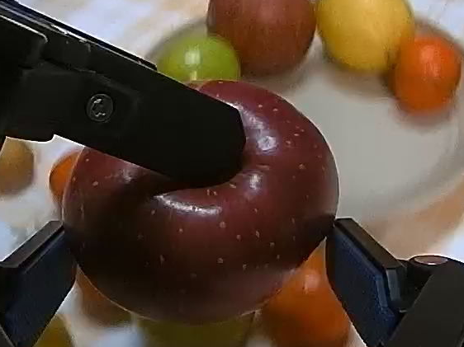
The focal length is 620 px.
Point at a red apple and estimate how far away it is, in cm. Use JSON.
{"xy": [195, 255], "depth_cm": 11.4}
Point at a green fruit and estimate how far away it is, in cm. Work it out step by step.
Position in the image: (195, 58)
Opposite edges: (160, 59), (235, 54)
Size in pixels = sqrt((235 - 160)^2 + (59 - 54)^2) = 75 px
Physical size ≈ 3.9 cm
Distance from the camera = focal length * physical size / size in pixels = 620 * 3.9 / 75 = 32.2 cm
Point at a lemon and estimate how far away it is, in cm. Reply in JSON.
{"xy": [364, 17], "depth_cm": 33.0}
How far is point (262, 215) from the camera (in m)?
0.117
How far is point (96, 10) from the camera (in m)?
0.469
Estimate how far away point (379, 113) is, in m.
0.327
